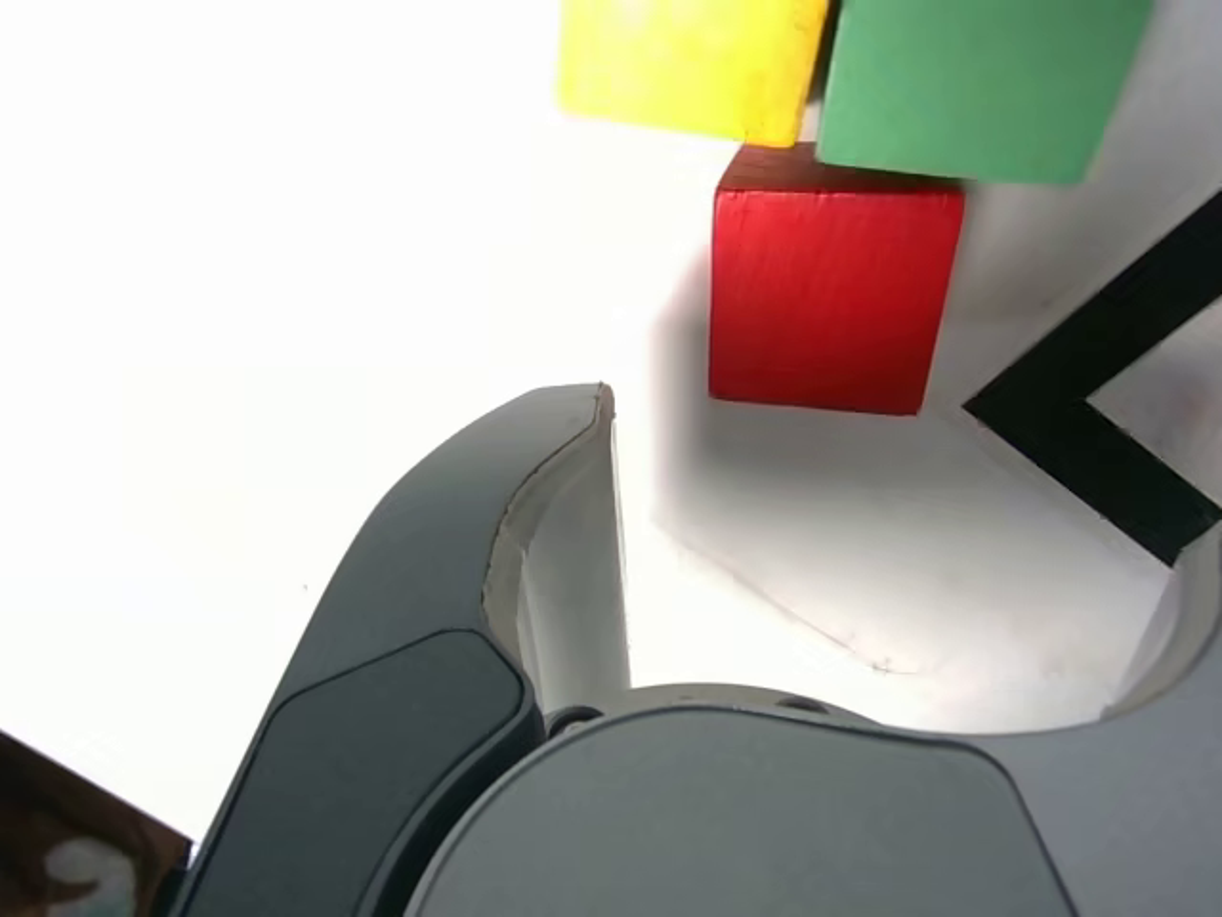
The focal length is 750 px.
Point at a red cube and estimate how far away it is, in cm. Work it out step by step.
Pixel: (835, 291)
Endpoints: (710, 267), (948, 288)
Apparent size = √((948 - 710)² + (288 - 267)²) = 239 px
True size ≈ 4.0 cm
Distance from the camera = focal length × true size / apparent size = 750 × 4.0 / 239 = 12.6 cm
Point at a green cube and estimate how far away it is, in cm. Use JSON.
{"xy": [972, 83], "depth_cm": 10.6}
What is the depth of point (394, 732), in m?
0.066
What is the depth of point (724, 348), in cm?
14.0
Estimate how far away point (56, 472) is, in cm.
27.7
